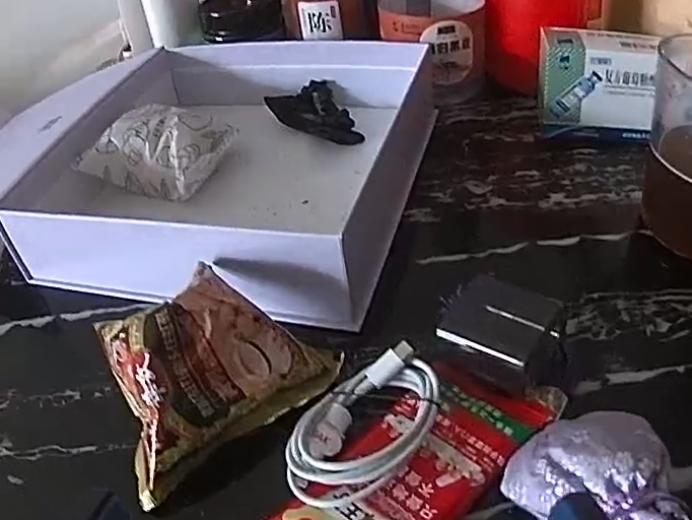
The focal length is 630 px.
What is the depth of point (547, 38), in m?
0.385
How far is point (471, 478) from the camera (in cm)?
24.3
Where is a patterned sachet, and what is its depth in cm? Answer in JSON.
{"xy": [158, 152], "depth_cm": 39.3}
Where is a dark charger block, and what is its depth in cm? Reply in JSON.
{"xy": [503, 335], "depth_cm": 25.8}
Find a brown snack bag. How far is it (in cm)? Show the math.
Location: (209, 386)
Opposite edges: (155, 309), (245, 437)
Size in pixels = sqrt((245 - 155)^2 + (437 - 309)^2) = 156 px
True size: about 6.9 cm
Depth = focal length * true size / size in pixels = 630 * 6.9 / 156 = 27.9 cm
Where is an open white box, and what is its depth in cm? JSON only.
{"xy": [250, 249], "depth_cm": 29.7}
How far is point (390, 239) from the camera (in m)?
0.356
